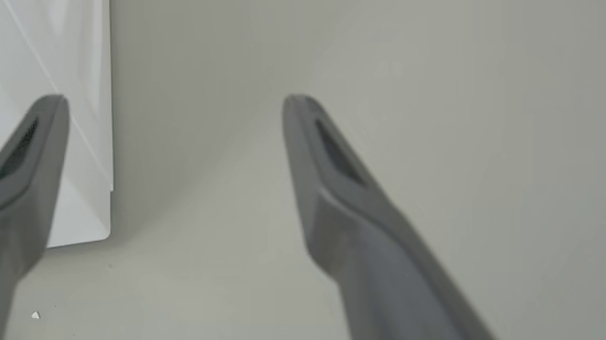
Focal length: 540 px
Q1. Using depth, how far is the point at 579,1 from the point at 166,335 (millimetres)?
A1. 525

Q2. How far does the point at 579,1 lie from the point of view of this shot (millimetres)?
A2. 619

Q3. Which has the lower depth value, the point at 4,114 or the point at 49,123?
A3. point at 49,123

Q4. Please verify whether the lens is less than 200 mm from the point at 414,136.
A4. No.

